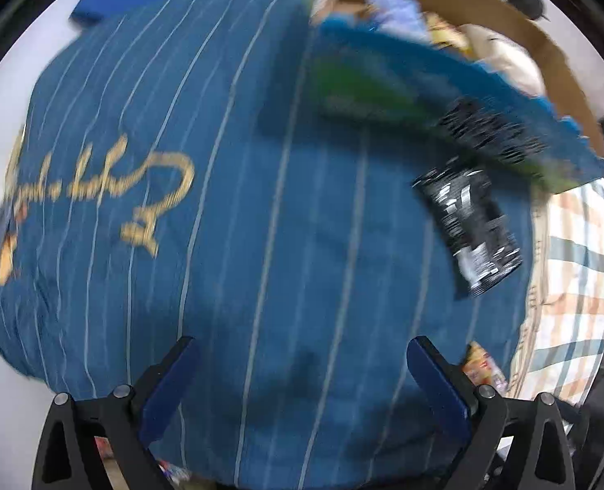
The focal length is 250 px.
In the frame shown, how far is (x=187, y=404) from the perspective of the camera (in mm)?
177

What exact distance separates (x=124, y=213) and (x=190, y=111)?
118 millimetres

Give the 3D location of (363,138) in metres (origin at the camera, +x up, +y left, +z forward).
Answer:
(0.096, -0.055, 0.207)

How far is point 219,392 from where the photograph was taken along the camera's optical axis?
17.8cm

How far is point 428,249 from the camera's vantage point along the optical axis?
196mm

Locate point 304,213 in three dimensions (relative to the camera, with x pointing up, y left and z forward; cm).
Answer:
(2.5, -0.2, 20.0)

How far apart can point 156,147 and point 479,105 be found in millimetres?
276

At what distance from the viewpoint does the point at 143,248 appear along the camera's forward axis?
0.193 m

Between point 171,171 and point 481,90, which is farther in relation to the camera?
point 171,171

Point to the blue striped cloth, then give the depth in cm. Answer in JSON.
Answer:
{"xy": [235, 239], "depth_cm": 19.6}

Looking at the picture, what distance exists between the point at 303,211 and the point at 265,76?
15.3 centimetres

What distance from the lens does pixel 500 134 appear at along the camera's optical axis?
0.459ft

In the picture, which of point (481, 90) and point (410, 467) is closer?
point (481, 90)

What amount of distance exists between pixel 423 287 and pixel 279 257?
0.401ft

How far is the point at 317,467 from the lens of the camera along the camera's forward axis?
169 mm

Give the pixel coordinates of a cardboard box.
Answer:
(547, 55)

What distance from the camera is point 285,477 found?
167 mm

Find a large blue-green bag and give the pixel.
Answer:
[424,104]

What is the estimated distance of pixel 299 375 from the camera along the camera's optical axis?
18.2 cm
